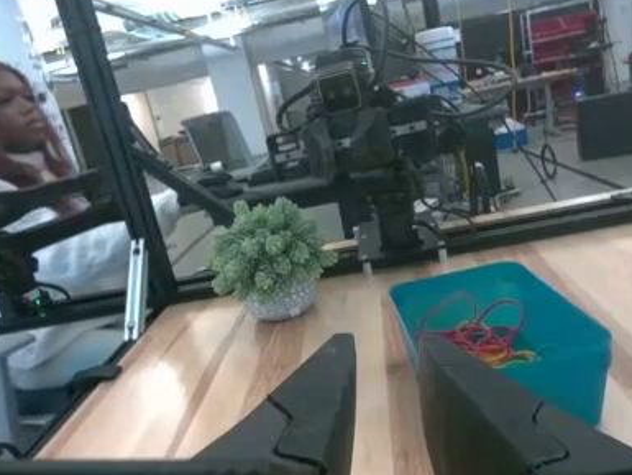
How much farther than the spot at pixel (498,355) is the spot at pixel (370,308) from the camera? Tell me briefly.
Approximately 0.19 metres.
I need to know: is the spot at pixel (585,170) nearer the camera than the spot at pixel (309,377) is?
no
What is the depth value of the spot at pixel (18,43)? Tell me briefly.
Its depth is about 3.61 metres.
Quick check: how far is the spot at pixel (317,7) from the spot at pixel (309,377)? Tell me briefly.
Best guess: 4.51 metres.
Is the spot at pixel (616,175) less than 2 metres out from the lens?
no
